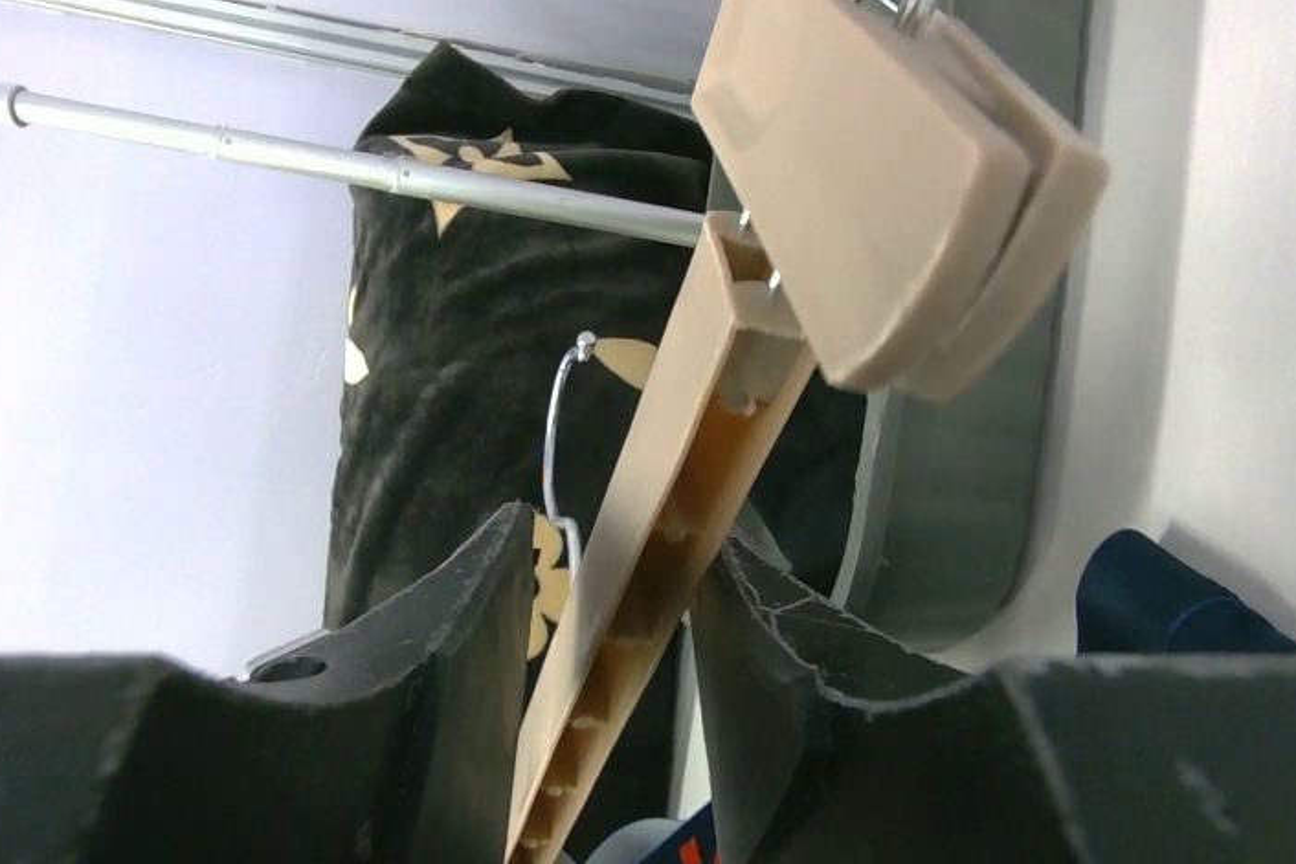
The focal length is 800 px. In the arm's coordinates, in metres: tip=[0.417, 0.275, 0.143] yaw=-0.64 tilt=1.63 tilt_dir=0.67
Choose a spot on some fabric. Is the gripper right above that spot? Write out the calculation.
Fabric: at (1155, 608)
Where the gripper would land: (1160, 613)
Gap right in the image ≈ 0.000 m
Gap up in the image ≈ 0.002 m
Image right, in the arm's axes = (cos(yaw), sin(yaw)) = (cos(-0.64), sin(-0.64)) = (0.802, -0.597)
Image up, in the arm's axes = (-sin(yaw), cos(yaw)) = (0.597, 0.802)
Move = gap right × image right + gap up × image up = 0.000 × (0.802, -0.597) + 0.002 × (0.597, 0.802) = (0.001, 0.002) m
Goal = tip + move = (0.417, 0.275) + (0.001, 0.002) = (0.418, 0.277) m
Distance to move = √(0.001² + 0.002²) = 0.002 m
Lined up (within 0.02 m)? 0.002 < 0.02, so yes
